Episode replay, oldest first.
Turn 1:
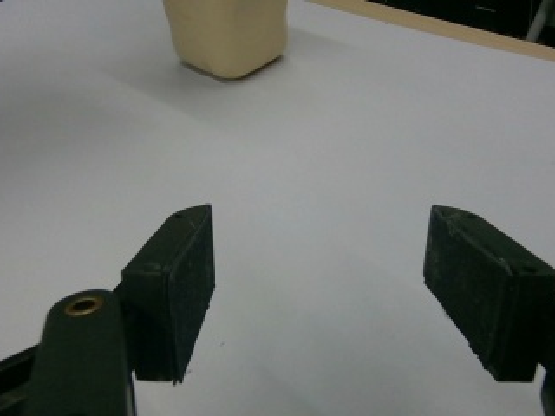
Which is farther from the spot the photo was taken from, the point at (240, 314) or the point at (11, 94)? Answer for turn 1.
the point at (11, 94)
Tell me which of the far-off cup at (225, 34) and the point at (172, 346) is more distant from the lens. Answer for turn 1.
the far-off cup at (225, 34)
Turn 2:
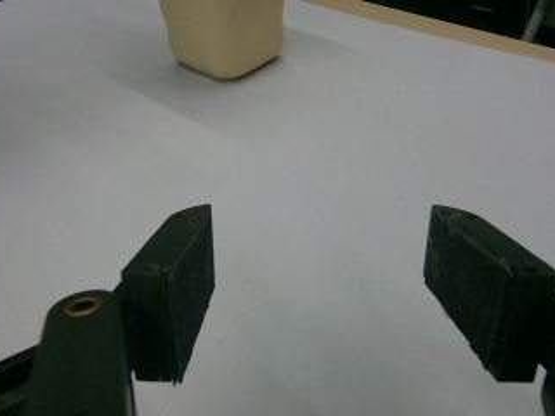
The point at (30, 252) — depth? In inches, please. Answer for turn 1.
8.0in
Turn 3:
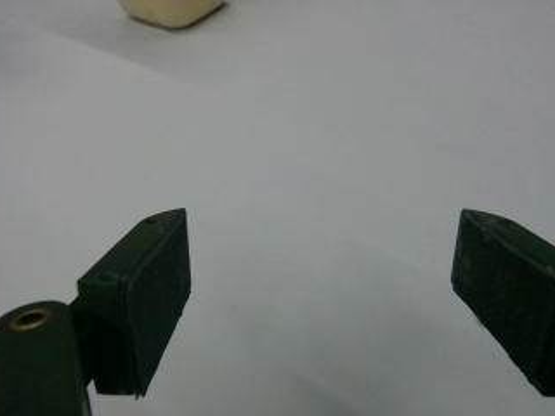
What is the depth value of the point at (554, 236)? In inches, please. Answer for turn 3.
7.0in
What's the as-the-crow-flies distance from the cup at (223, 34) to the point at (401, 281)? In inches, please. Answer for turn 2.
8.7in
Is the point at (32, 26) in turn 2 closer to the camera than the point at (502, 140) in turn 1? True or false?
false
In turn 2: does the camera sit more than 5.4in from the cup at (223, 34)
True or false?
true
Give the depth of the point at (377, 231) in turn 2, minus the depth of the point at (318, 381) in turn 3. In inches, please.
2.3in
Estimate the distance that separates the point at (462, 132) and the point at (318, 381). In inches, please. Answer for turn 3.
6.8in
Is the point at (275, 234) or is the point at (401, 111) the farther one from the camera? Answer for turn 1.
the point at (401, 111)
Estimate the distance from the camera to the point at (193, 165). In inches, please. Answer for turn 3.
8.9in
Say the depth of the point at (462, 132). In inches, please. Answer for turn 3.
9.0in
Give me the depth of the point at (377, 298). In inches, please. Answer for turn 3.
6.5in
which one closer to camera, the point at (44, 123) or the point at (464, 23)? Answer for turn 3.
the point at (44, 123)
